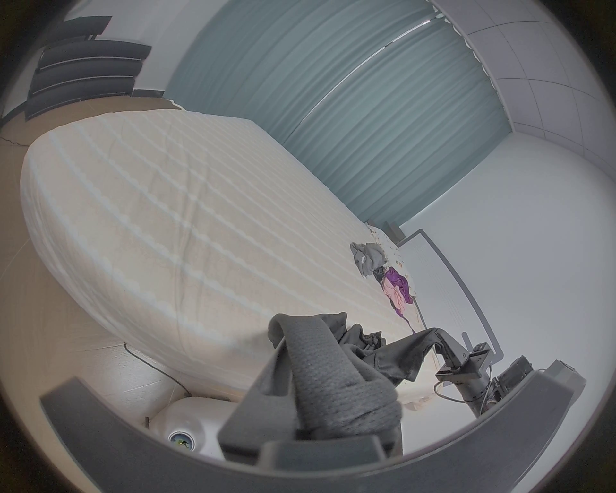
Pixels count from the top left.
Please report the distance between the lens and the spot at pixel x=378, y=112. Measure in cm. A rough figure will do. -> roughly 127 centimetres
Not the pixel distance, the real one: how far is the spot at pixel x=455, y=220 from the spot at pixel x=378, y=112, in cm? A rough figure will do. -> roughly 133 centimetres
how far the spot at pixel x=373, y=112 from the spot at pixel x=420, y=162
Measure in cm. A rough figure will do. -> roughly 75 centimetres
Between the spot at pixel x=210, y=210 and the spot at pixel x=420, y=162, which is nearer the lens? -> the spot at pixel x=210, y=210
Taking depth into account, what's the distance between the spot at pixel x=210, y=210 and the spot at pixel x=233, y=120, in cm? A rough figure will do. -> roughly 93 centimetres
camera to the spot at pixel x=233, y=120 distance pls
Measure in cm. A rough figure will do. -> roughly 86 centimetres
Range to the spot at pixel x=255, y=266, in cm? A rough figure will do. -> roughly 35 centimetres
